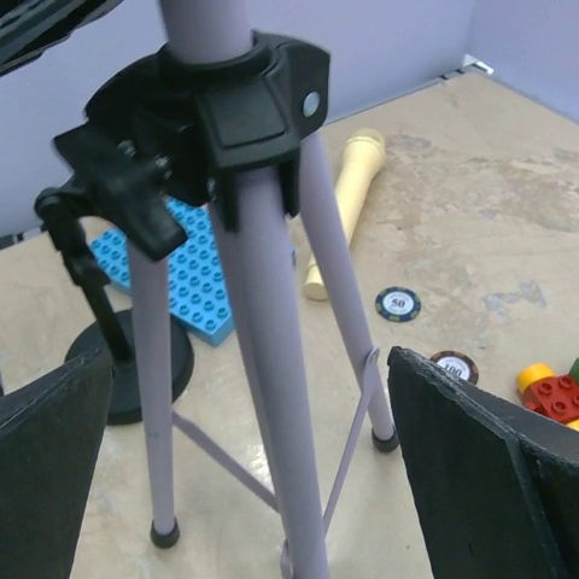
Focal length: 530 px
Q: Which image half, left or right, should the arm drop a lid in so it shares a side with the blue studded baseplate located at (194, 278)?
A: left
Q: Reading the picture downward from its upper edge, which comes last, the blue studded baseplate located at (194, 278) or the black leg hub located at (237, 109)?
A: the blue studded baseplate
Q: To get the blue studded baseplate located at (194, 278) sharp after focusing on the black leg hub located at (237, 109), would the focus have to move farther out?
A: yes
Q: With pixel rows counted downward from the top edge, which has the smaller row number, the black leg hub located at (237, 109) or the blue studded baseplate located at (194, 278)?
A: the black leg hub
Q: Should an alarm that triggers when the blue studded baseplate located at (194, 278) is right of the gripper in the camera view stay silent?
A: yes
